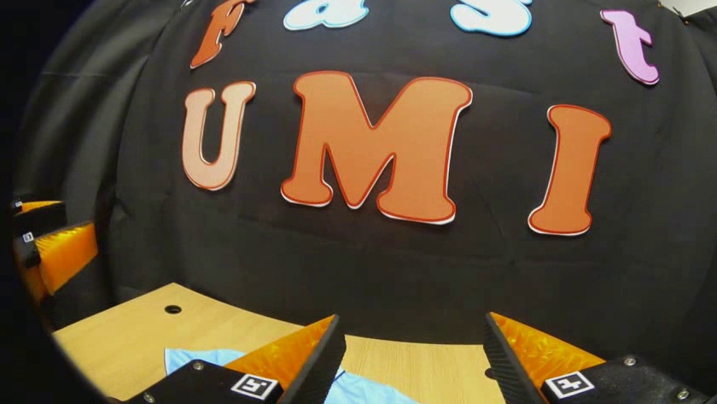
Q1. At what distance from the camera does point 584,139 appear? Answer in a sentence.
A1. In camera coordinates, point 584,139 has a depth of 0.394 meters.

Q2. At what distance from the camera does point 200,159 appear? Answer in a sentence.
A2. In camera coordinates, point 200,159 has a depth of 0.607 meters.

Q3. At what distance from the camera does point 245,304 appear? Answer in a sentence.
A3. In camera coordinates, point 245,304 has a depth of 0.650 meters.

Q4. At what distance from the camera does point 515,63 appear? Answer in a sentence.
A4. In camera coordinates, point 515,63 has a depth of 0.410 meters.

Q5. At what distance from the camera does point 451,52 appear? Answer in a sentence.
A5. In camera coordinates, point 451,52 has a depth of 0.439 meters.

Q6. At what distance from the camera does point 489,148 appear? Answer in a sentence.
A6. In camera coordinates, point 489,148 has a depth of 0.448 meters.

